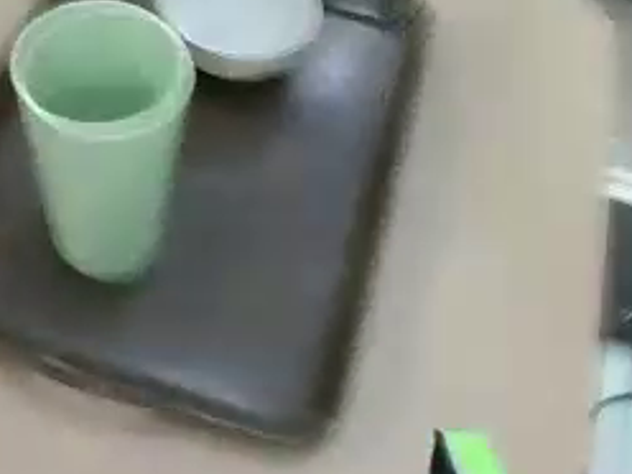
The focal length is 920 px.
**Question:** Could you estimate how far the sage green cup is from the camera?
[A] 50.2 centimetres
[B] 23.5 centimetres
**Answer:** [A] 50.2 centimetres

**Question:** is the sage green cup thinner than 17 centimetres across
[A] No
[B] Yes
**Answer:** [B] Yes

